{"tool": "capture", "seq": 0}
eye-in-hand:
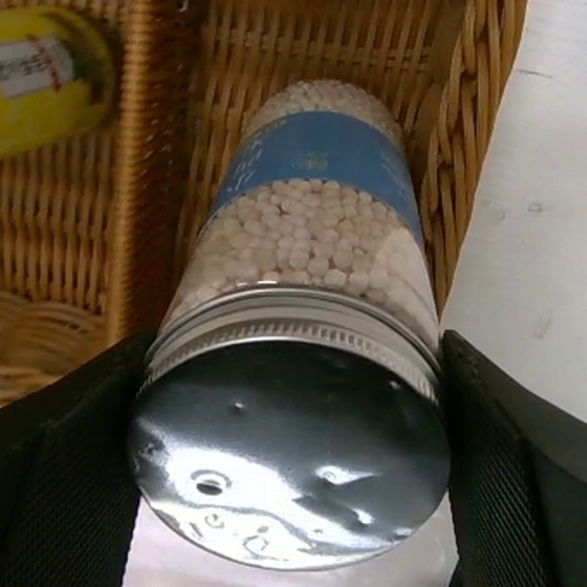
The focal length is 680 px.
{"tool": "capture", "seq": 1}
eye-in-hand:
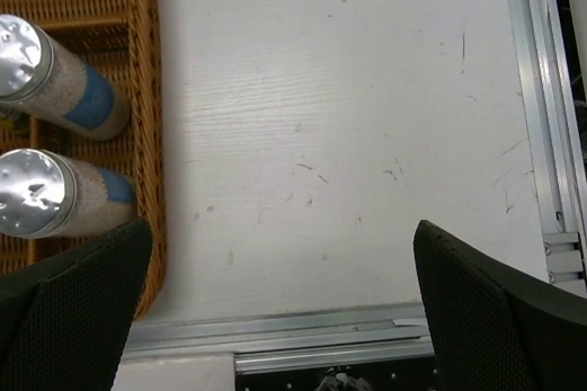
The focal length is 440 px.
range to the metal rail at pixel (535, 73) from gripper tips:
17.4 in
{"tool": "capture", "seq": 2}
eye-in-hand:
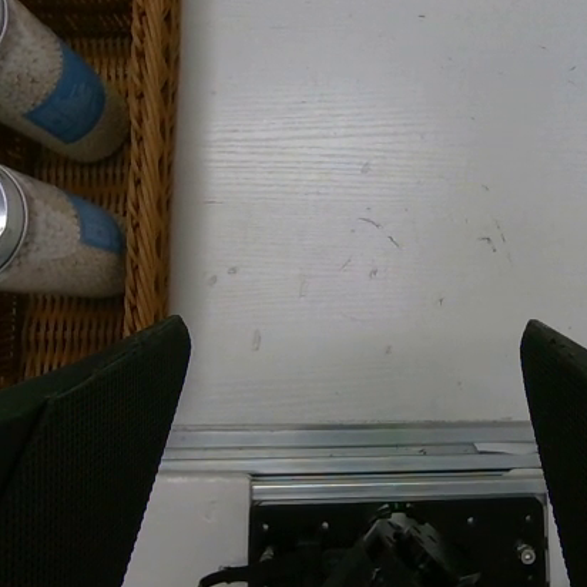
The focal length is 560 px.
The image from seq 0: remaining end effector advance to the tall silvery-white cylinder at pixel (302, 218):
0.4 in
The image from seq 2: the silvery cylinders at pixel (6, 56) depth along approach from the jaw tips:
6.3 in
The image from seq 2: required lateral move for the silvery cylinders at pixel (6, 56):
left
